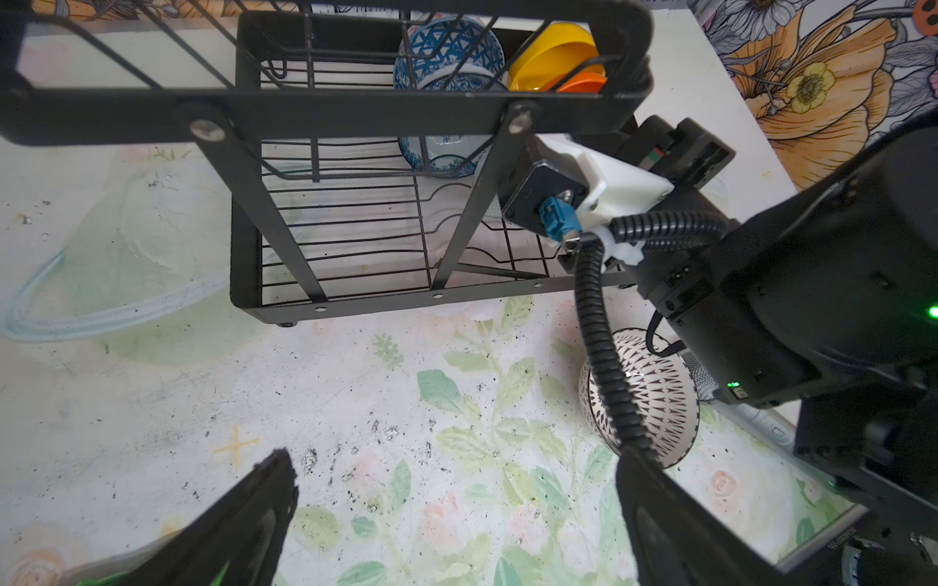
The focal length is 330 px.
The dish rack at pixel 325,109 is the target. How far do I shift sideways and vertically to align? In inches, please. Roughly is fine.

Left by 1 in / up by 3 in.

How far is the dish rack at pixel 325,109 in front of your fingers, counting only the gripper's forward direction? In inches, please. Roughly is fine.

2 in.

